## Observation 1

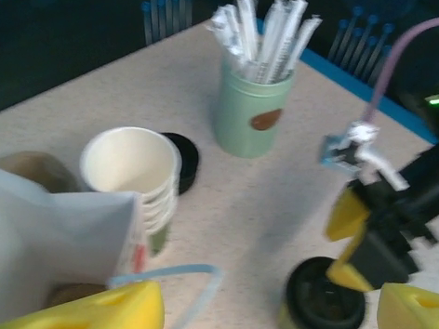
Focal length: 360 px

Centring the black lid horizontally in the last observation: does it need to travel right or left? Left
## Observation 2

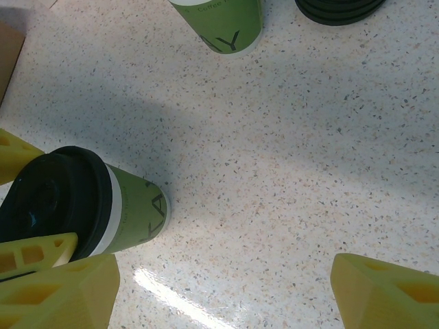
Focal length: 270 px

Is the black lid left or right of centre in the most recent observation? Left
